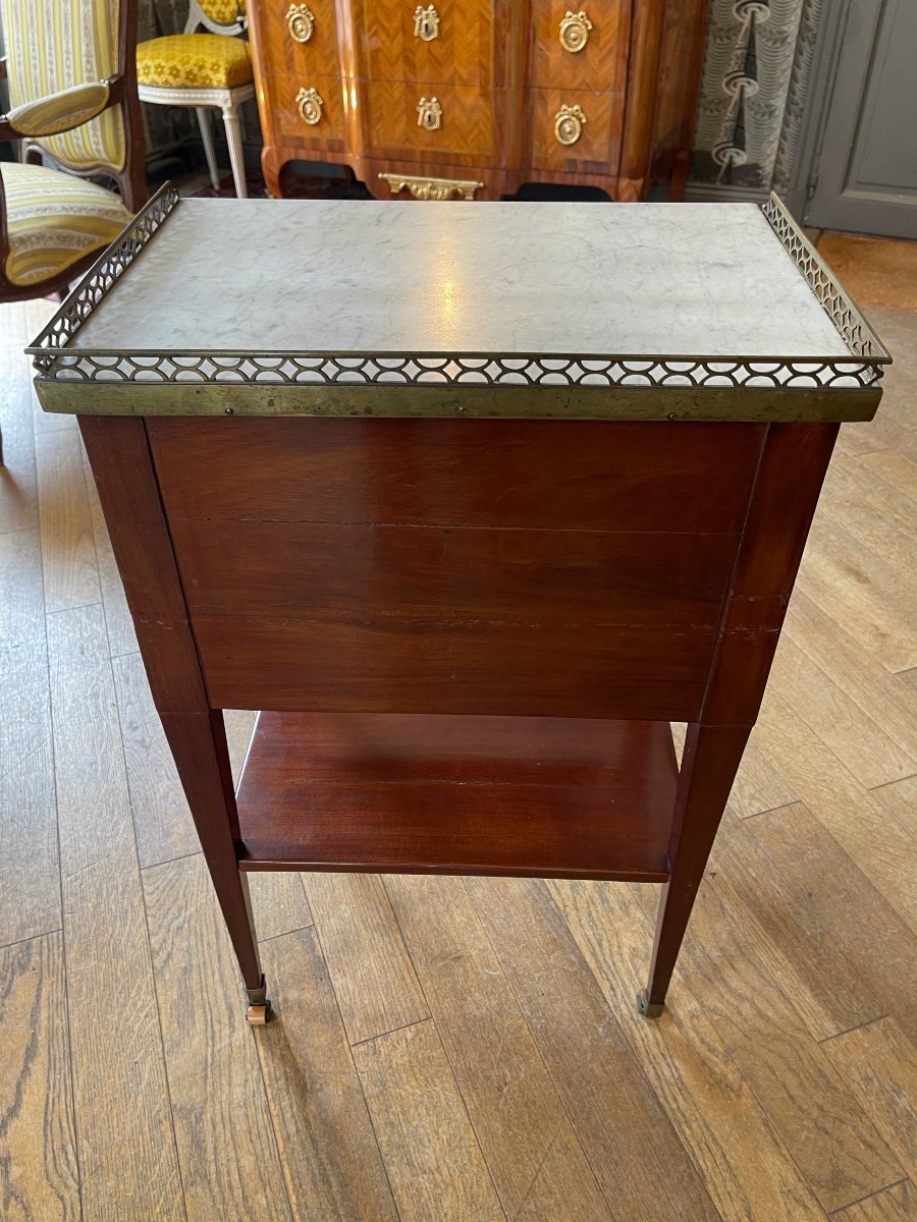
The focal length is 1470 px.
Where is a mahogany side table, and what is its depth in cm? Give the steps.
Position in the image: (463, 517)
Opposite edges: (102, 499), (805, 536)
Span in the image = √((805 − 102)² + (536 − 499)²) = 704 px
True span ≈ 44.6 cm
Distance = focal length × true span / span in the image = 1470 × 44.6 / 704 = 93.1 cm
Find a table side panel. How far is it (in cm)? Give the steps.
Position in the image: (459, 562)
Opposite edges: (179, 557), (733, 567)
Span in the image = √((733 − 179)² + (567 − 557)²) = 554 px
True span ≈ 34.5 cm
Distance = focal length × true span / span in the image = 1470 × 34.5 / 554 = 91.5 cm
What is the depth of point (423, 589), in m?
0.934
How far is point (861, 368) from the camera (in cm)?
81.9
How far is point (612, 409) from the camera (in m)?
0.826
